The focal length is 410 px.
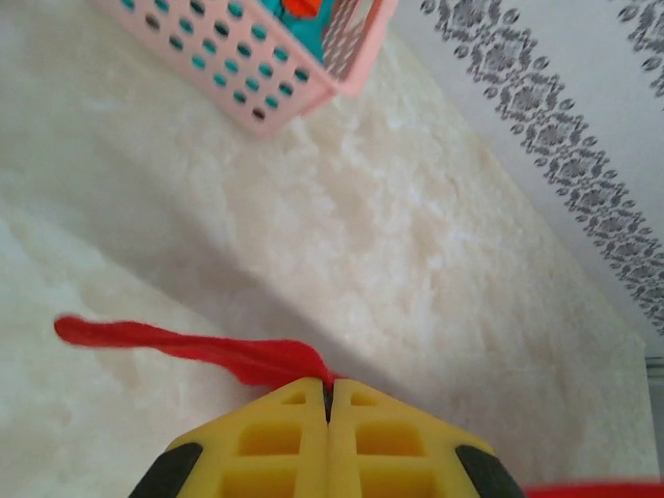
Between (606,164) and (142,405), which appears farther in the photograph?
(606,164)

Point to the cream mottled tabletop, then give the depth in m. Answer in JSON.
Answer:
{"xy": [415, 259], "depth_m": 0.358}

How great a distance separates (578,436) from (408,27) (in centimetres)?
50.7

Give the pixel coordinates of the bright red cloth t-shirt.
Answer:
(208, 351)

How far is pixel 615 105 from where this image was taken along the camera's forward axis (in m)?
0.431

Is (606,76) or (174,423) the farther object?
(606,76)

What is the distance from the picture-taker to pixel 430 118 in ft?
1.438

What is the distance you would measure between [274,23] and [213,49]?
4.9 centimetres

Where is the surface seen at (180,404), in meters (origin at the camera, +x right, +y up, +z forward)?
(-0.072, -0.076, 0.202)

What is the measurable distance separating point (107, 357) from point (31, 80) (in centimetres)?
13.9

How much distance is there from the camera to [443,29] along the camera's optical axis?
42.3 cm

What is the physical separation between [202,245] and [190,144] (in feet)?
0.204

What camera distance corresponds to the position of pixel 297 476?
57 mm

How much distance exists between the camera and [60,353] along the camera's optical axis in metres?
0.176

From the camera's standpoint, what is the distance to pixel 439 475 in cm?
5.7

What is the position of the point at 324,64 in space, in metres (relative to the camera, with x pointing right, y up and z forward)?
(-0.001, 0.124, 0.269)

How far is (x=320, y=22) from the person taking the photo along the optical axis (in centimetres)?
29.7

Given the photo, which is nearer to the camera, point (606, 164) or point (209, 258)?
point (209, 258)

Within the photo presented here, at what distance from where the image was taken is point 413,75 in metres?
0.438
